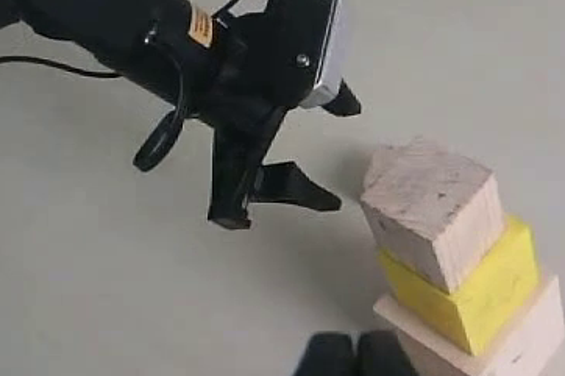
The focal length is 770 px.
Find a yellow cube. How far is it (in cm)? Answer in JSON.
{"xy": [467, 315], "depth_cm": 40.9}
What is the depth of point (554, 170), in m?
0.602
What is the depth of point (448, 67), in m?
0.707
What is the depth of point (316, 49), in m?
0.438
